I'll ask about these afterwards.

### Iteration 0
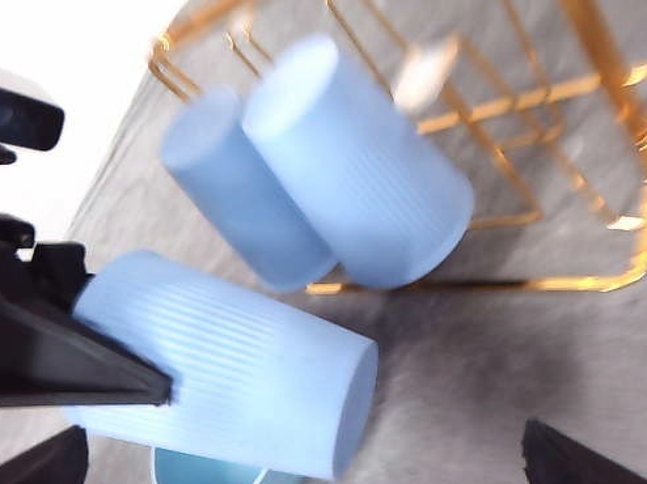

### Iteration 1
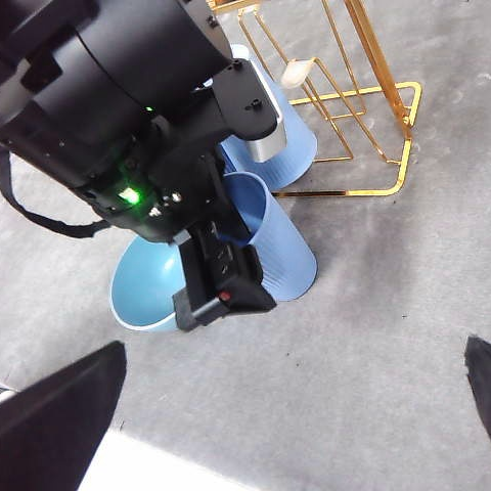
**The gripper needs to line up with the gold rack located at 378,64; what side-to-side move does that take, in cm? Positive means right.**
+6.5

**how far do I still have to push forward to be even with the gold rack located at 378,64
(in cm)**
28.2

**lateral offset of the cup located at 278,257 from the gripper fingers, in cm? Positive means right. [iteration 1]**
-1.3

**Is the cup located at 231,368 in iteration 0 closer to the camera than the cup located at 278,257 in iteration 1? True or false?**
true

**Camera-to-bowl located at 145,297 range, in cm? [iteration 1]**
47.1

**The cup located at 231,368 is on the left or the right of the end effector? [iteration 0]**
left

